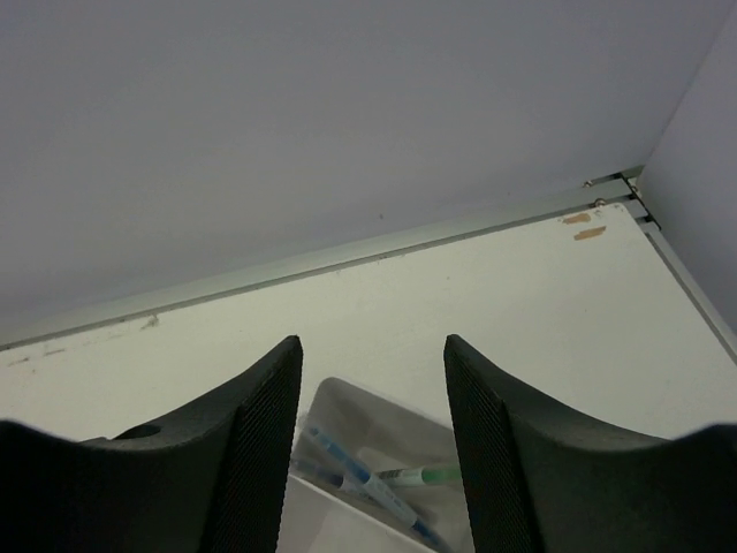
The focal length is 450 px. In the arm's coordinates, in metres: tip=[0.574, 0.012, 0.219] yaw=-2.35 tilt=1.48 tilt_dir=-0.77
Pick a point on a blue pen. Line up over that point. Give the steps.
Blue pen: pixel (357, 472)
Going straight down, the gripper lands at: (391, 411)
Offset right in the picture ≈ -0.019 m
Offset up in the picture ≈ -0.020 m
Picture right, in the arm's axes = (cos(yaw), sin(yaw)) = (cos(-2.35), sin(-2.35)) = (-0.703, -0.711)
Picture up, in the arm's axes = (-sin(yaw), cos(yaw)) = (0.711, -0.703)
Move = offset right · picture right + offset up · picture up = -0.019 · (-0.703, -0.711) + (-0.020) · (0.711, -0.703) = (-0.001, 0.028) m
Target = tip + move = (0.574, 0.012) + (-0.001, 0.028) = (0.573, 0.040) m
Distance to move = √((-0.001)² + 0.028²) = 0.028 m
Lined up before the move (within 0.02 m)? 0.028 ≥ 0.02, so no
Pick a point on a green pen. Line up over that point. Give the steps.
Green pen: pixel (432, 472)
Going straight down, the gripper lands at: (391, 411)
Offset right in the picture ≈ 0.018 m
Offset up in the picture ≈ -0.021 m
Picture right, in the arm's axes = (cos(yaw), sin(yaw)) = (cos(-2.35), sin(-2.35)) = (-0.703, -0.711)
Picture up, in the arm's axes = (-sin(yaw), cos(yaw)) = (0.711, -0.703)
Move = offset right · picture right + offset up · picture up = 0.018 · (-0.703, -0.711) + (-0.021) · (0.711, -0.703) = (-0.028, 0.002) m
Target = tip + move = (0.574, 0.012) + (-0.028, 0.002) = (0.546, 0.014) m
Distance to move = √((-0.028)² + 0.002²) = 0.028 m
Lined up before the move (within 0.02 m)? 0.028 ≥ 0.02, so no
